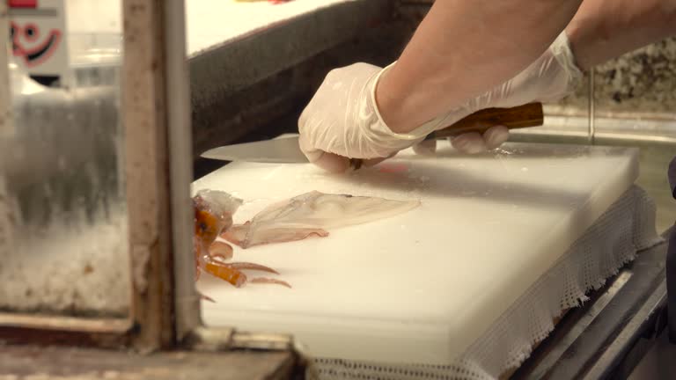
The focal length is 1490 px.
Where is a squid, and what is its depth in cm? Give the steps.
Location: (311, 217)
Edge pixels: (221, 235), (418, 201)
Span in pixels = √((418 - 221)² + (235 - 201)²) = 200 px
True span ≈ 17.8 cm
Depth = focal length × true span / span in pixels = 1490 × 17.8 / 200 = 132.6 cm
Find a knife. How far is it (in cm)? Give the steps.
Location: (459, 127)
Edge pixels: (203, 156), (541, 113)
Span in pixels = √((541 - 203)² + (156 - 113)²) = 341 px
True span ≈ 35.1 cm
Depth = focal length × true span / span in pixels = 1490 × 35.1 / 341 = 153.4 cm
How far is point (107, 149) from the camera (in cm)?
89.2
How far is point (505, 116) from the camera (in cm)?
155.3
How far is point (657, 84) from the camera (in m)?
1.939
